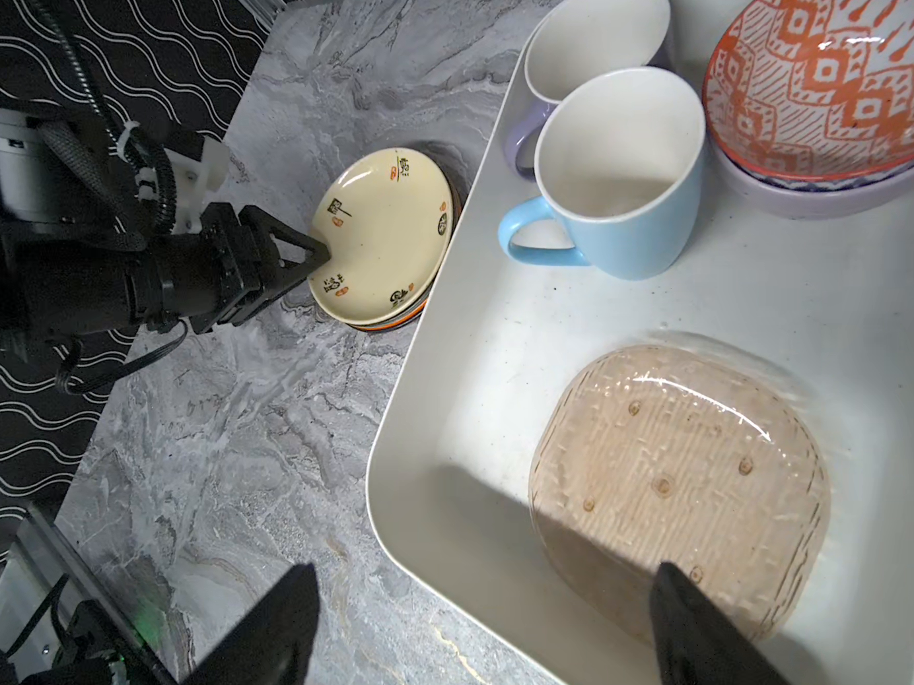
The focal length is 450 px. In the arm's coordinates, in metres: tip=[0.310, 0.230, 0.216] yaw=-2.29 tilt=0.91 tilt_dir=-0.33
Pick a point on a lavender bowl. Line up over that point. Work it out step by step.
Lavender bowl: pixel (834, 200)
Spot straight below the gripper: (625, 536)
Error right in the image ≈ 0.121 m
Error up in the image ≈ 0.142 m
Image right, in the arm's axes = (cos(yaw), sin(yaw)) = (cos(-2.29), sin(-2.29)) = (-0.659, -0.752)
Image up, in the arm's axes = (-sin(yaw), cos(yaw)) = (0.752, -0.659)
Move = error right × image right + error up × image up = 0.121 × (-0.659, -0.752) + 0.142 × (0.752, -0.659) = (0.027, -0.185) m
Target = tip + move = (0.310, 0.230) + (0.027, -0.185) = (0.337, 0.045) m
Length of the move = √(0.027² + (-0.185)²) = 0.187 m
Lined up to begin with (within 0.02 m)? 0.187 ≥ 0.02, so no
